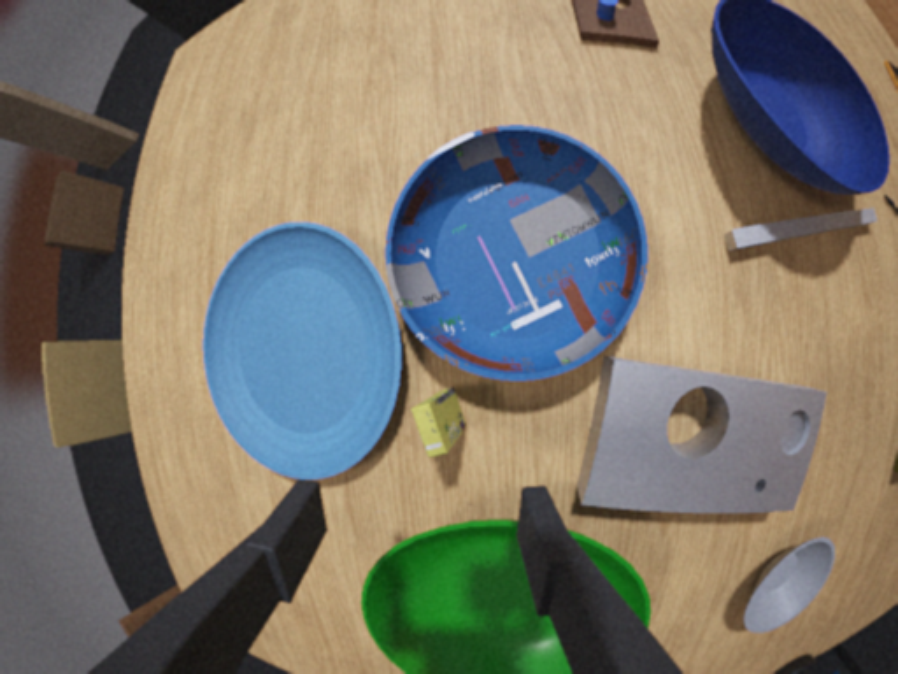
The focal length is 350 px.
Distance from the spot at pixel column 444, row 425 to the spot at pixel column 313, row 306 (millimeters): 123
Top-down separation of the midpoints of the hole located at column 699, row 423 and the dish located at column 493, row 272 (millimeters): 134
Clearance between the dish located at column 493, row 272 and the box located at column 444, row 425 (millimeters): 17
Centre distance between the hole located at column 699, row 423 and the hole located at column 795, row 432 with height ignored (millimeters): 75
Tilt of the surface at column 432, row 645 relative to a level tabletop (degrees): 47
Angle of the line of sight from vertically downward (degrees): 13
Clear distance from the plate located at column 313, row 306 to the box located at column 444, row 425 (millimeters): 19
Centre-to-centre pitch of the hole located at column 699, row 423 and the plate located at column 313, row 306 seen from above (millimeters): 249
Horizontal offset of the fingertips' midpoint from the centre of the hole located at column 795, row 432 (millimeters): 199
